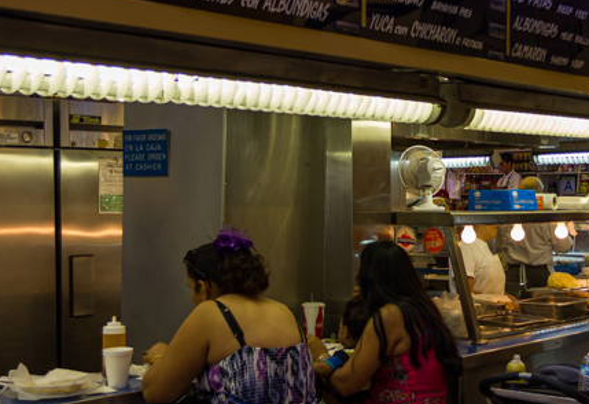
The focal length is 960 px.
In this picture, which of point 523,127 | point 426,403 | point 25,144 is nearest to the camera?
point 426,403

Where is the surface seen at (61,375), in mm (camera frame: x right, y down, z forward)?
(-846, 637, 3722)

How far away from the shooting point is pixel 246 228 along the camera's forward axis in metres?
4.85

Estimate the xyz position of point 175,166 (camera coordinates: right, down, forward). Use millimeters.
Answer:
(-588, -178, 4944)

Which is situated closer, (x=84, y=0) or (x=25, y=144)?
(x=84, y=0)

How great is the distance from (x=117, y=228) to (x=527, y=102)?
3.33m

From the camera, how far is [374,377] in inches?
156

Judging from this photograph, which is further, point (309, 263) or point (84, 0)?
point (309, 263)

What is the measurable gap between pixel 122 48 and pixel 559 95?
305 centimetres

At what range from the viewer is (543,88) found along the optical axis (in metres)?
5.34

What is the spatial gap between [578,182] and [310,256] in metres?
7.67

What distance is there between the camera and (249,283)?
3663 mm

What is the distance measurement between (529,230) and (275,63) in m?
2.68

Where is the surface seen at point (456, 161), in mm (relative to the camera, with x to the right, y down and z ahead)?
(1698, -424, 9967)

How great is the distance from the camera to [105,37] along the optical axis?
139 inches

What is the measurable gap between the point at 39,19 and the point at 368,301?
1661 millimetres

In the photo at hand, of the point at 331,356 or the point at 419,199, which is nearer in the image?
the point at 331,356

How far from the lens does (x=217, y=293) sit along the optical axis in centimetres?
371

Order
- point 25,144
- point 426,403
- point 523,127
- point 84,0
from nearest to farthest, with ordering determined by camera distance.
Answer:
point 84,0 → point 426,403 → point 523,127 → point 25,144

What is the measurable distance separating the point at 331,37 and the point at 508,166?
6.91 meters

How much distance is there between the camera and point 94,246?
23.6ft

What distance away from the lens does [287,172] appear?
16.6 ft

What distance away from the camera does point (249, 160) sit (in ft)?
16.0
